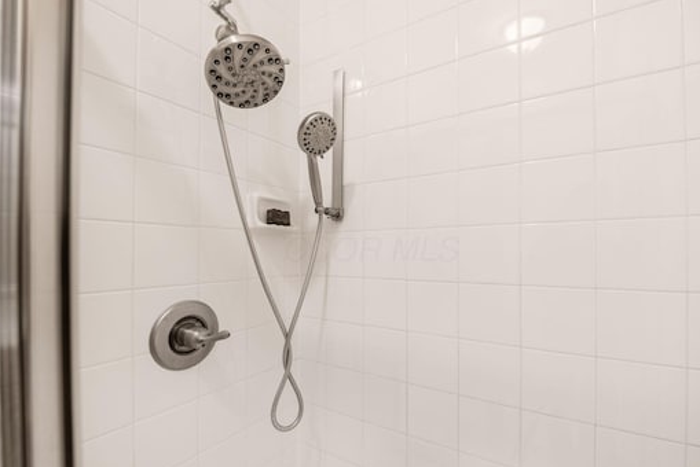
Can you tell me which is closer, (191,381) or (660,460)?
(660,460)

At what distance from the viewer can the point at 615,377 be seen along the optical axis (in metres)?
0.61

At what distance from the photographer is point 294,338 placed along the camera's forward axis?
1070 millimetres

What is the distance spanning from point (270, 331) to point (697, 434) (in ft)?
3.17

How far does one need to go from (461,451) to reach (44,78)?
3.25ft

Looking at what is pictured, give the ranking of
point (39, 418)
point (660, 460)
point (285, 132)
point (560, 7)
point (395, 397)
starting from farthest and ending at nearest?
point (285, 132)
point (395, 397)
point (560, 7)
point (660, 460)
point (39, 418)

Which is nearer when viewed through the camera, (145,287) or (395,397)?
(145,287)

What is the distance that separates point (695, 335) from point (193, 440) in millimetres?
1060

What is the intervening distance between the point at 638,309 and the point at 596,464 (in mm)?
324

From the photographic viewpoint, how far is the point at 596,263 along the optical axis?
64 centimetres

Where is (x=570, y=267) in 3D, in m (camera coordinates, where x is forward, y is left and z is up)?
(0.66, -0.46, -0.07)

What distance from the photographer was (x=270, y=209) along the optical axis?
97 cm

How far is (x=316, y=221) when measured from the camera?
1.05 m

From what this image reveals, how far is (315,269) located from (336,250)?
0.10m

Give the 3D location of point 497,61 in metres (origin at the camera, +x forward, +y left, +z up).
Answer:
(0.77, -0.34, 0.40)

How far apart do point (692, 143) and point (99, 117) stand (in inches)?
42.8

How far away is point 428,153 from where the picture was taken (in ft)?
2.82

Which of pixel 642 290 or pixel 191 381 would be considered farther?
pixel 191 381

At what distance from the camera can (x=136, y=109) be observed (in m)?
0.73

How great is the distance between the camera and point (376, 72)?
0.96 metres

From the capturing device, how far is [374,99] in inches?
37.7

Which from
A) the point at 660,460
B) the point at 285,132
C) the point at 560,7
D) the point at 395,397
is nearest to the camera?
the point at 660,460

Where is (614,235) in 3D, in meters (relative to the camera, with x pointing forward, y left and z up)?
(0.62, -0.52, -0.01)
